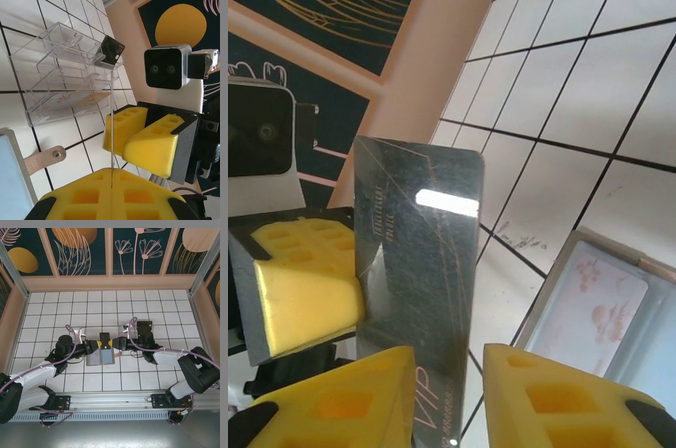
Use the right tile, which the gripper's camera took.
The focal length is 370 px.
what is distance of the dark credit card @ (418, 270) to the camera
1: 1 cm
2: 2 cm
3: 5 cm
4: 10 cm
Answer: 4: 10 cm
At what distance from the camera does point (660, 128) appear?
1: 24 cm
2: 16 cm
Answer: 1: 24 cm
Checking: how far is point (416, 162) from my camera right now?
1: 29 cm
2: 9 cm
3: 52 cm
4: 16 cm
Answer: 2: 9 cm
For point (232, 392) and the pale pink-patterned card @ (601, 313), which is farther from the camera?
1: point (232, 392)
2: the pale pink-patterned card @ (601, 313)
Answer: 1: point (232, 392)
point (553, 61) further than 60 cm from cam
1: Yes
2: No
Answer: 2: No
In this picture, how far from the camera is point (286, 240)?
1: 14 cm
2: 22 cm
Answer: 1: 14 cm
